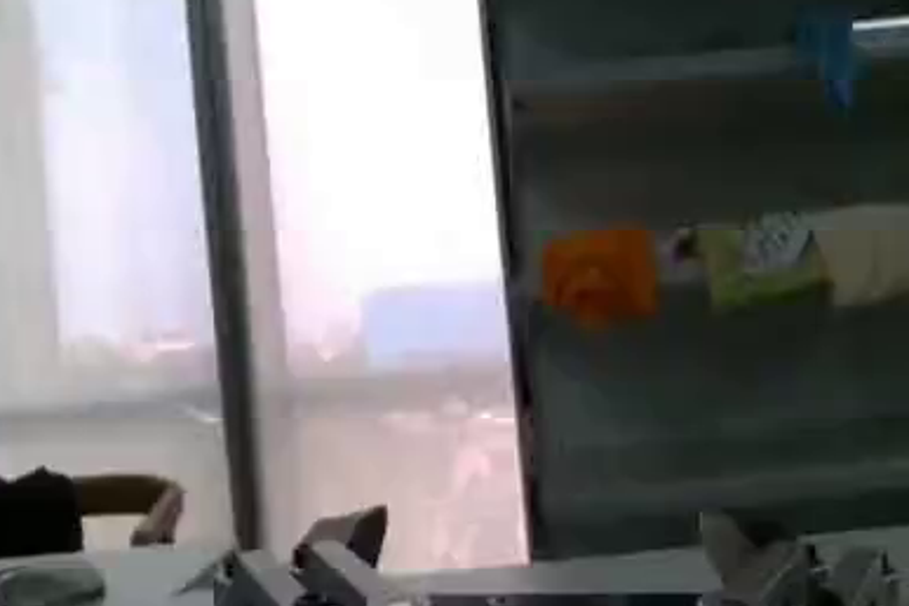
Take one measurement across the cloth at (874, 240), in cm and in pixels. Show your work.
Actual size ~ 15.7 cm
Edges: (868, 205), (886, 299)
Apparent size = sqrt((886 - 868)**2 + (299 - 205)**2) = 96 px
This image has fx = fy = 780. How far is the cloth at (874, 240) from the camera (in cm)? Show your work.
Depth = focal length * actual size / apparent size = 780 * 15.7 / 96 = 127.6 cm
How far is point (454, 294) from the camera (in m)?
1.84
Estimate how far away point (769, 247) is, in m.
1.25
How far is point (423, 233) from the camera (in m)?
1.84
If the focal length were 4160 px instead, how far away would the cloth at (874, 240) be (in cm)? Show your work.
Depth = focal length * actual size / apparent size = 4160 * 15.7 / 96 = 680.3 cm
